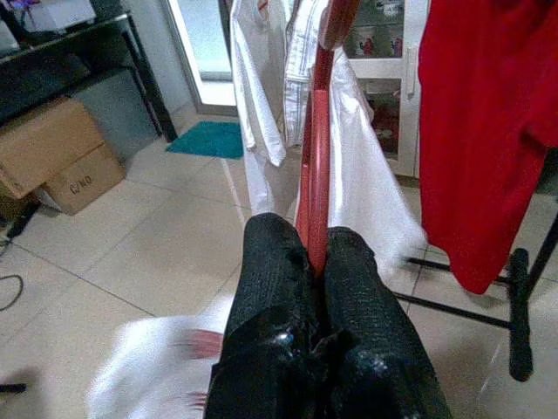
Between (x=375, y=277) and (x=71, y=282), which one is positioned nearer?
(x=375, y=277)

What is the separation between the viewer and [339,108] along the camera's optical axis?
0.595m

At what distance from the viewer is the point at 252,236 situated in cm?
8.3

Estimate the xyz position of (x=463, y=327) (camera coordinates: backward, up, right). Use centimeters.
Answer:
(-87.6, -30.1, 45.5)

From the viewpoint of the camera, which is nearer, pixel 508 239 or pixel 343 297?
pixel 343 297

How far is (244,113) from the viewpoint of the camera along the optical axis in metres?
0.634

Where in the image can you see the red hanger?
(317, 166)

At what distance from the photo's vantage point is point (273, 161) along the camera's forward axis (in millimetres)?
691

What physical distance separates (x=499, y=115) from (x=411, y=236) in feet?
0.828

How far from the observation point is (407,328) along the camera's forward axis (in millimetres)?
63

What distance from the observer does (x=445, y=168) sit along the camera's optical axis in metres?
0.700

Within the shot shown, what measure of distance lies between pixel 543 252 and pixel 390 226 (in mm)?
386

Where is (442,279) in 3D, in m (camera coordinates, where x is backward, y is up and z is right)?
(-0.976, -0.202, 0.449)

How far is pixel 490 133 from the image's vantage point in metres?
0.581

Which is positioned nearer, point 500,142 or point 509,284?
point 500,142

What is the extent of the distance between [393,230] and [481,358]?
0.420 m

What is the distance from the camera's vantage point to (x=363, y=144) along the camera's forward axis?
616 millimetres

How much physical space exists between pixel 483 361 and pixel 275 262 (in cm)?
95.2
